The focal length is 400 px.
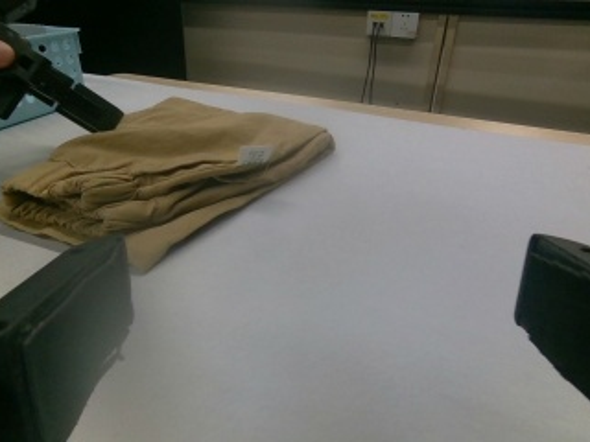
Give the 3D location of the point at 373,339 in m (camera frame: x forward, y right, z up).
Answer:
(0.186, 0.036, -0.055)

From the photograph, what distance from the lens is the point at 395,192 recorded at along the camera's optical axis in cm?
30.1

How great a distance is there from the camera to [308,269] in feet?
0.74

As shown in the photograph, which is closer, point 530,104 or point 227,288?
point 227,288

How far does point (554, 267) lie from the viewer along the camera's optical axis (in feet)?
0.26

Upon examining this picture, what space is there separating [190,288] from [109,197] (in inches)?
3.25

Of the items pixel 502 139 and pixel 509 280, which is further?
pixel 502 139

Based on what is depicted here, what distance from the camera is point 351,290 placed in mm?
214

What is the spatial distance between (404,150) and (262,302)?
22.7cm

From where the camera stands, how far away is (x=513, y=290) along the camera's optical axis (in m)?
0.21

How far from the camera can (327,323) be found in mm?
194

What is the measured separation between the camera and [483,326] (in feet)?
0.63

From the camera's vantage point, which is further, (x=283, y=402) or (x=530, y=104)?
(x=530, y=104)

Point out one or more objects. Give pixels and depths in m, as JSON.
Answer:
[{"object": "garment", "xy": [161, 166], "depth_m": 0.271}]

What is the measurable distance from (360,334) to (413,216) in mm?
114

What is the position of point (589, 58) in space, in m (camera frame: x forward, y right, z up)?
(1.221, 0.886, 0.492)

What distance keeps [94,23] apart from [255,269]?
1.23 metres

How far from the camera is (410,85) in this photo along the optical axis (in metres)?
1.44
